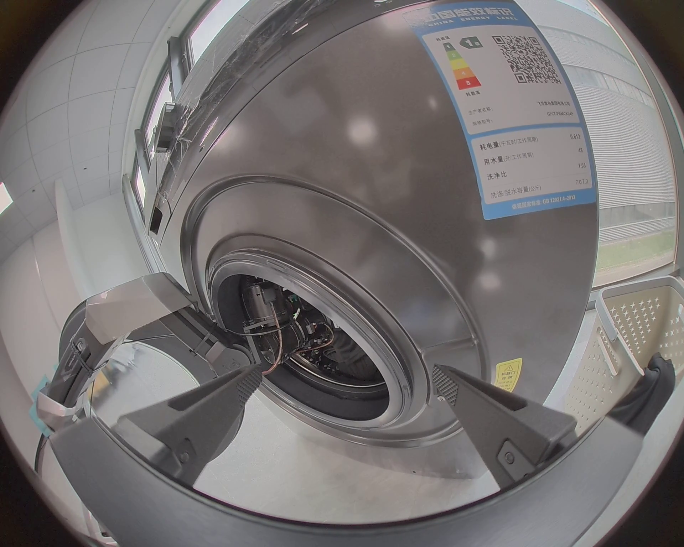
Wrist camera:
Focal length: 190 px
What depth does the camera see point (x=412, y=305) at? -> 11.4 cm.
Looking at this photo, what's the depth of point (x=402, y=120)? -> 6.5 cm.
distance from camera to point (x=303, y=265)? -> 14.1 cm.
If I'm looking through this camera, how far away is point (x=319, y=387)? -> 34.8 cm.
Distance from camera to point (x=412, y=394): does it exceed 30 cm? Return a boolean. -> False
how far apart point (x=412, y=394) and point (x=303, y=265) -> 16.1 cm.
